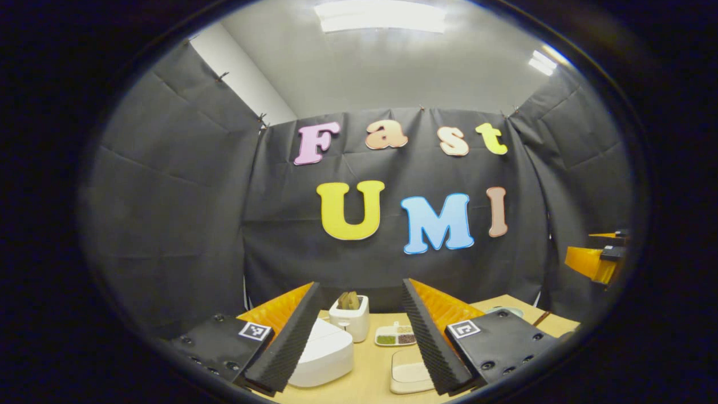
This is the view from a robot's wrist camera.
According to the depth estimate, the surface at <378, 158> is 98.6 cm from the camera.
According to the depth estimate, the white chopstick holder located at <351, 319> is 50.9 cm from the camera.
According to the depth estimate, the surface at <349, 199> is 95.4 cm from the camera.
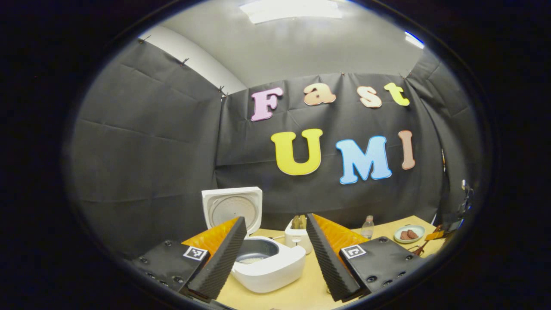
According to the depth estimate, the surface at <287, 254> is 32.0 cm from the camera.
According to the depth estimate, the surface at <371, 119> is 75.4 cm from the camera.
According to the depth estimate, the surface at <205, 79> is 103.6 cm from the camera.
